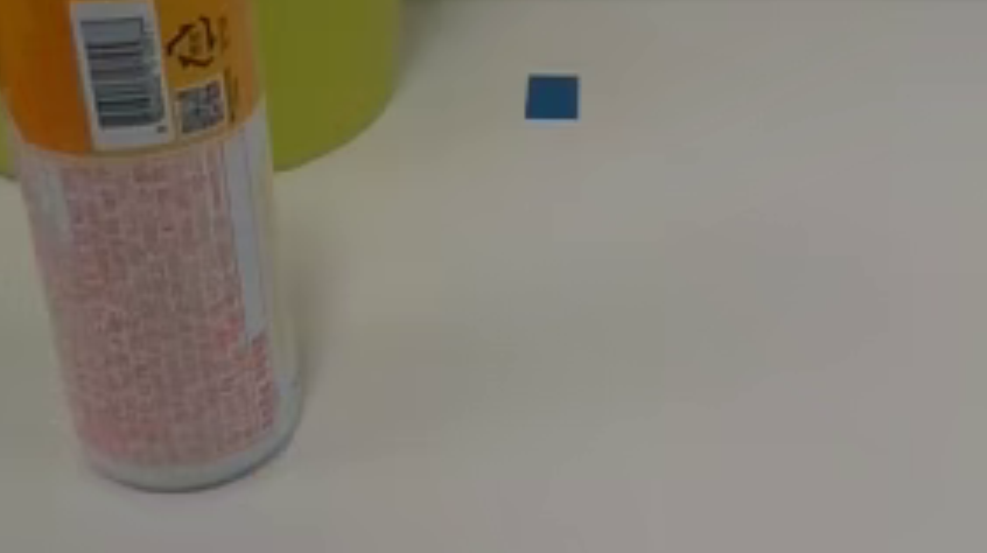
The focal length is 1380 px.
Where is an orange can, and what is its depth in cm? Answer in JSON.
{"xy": [131, 166], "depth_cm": 26.8}
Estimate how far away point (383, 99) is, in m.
0.49
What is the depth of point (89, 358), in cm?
29.5
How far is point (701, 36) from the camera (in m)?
0.55
